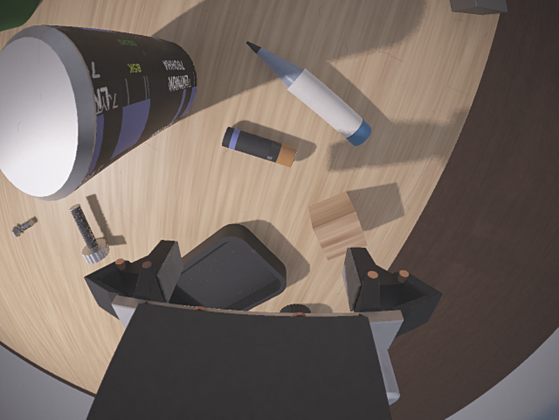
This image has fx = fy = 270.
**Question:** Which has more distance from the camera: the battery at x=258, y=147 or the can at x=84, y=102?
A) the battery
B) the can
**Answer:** A) the battery

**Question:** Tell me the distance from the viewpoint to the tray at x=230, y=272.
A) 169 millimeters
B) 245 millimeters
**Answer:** B) 245 millimeters

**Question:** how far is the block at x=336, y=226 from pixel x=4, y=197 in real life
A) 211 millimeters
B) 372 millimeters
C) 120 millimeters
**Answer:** B) 372 millimeters

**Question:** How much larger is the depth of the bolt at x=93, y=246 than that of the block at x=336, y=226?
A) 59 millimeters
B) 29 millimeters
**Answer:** B) 29 millimeters

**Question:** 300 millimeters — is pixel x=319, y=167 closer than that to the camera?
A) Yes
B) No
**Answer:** A) Yes

